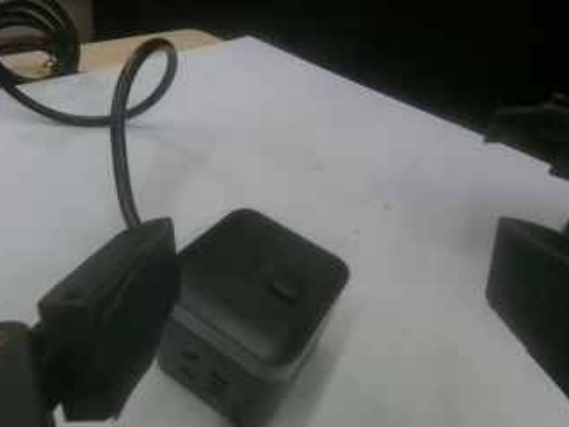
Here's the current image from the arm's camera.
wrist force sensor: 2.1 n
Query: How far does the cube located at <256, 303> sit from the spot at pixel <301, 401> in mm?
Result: About 66 mm.
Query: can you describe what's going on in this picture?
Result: a dark cube-shaped power strip with a button on top and socket slots on its side sits on a white surface between two black gripper fingers. a black cable loops up behind the left finger, with more of it coiled in the top left corner. the background beyond the table is very dark.
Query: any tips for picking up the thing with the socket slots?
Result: grip it firmly by its sides, and avoid pressing the button on top or snagging the cable.
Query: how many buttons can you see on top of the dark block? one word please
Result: one
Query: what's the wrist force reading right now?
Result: it's 2.1 n
